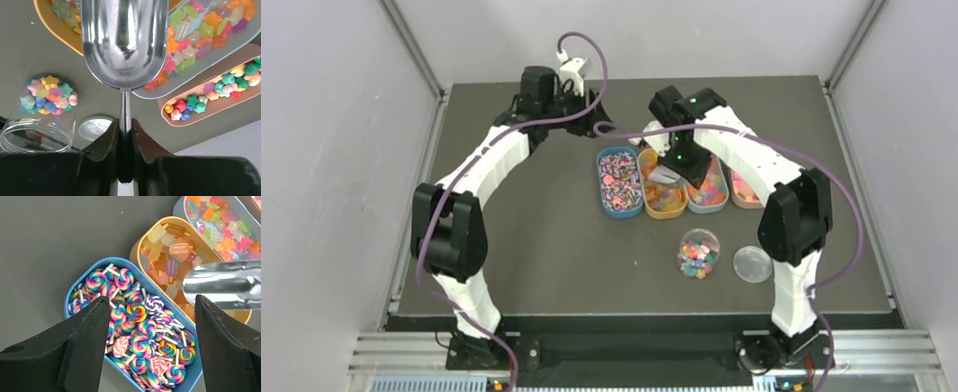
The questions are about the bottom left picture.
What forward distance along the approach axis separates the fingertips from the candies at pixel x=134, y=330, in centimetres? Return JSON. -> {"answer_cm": 6.6}
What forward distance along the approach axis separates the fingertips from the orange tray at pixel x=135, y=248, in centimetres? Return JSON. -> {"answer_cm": 14.9}
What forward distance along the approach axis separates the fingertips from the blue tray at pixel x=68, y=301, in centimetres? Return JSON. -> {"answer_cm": 6.8}
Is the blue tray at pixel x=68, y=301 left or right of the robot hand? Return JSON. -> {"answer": "left"}
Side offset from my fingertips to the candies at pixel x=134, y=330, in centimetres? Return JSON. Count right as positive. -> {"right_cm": -2.2}
